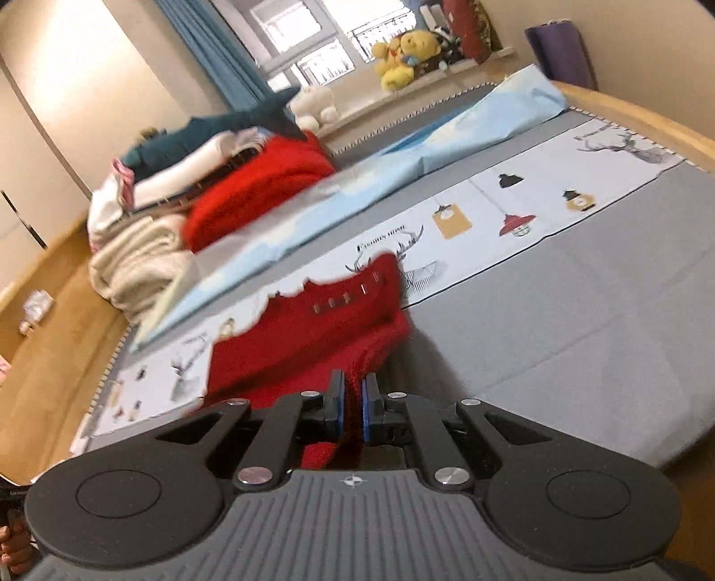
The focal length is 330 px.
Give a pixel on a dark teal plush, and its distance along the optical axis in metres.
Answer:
(215, 130), 1.059 metres

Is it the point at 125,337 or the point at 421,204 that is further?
the point at 125,337

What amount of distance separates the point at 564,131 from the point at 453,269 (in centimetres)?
54.3

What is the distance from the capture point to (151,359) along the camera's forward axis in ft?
3.246

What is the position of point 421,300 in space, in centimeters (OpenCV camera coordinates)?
(11.2, 0.1, 55.0)

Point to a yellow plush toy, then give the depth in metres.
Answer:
[405, 56], 1.231 metres

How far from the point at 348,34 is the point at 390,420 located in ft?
8.081

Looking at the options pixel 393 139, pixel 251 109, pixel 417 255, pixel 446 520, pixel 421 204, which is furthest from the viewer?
pixel 393 139

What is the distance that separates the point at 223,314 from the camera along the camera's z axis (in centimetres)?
91.0

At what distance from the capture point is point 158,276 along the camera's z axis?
1.141m

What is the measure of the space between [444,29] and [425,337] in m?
1.539

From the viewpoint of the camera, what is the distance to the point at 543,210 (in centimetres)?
53.2

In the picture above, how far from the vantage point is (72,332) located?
105.3 centimetres

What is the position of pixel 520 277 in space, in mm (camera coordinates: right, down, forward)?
(254, -34, 467)

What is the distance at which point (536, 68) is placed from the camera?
733 millimetres

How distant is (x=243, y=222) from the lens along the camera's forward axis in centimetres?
107.0

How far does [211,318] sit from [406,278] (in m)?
0.624

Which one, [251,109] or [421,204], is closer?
[421,204]

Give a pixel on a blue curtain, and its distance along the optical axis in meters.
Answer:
(215, 49), 1.477 meters

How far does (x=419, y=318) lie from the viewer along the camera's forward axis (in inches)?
20.61
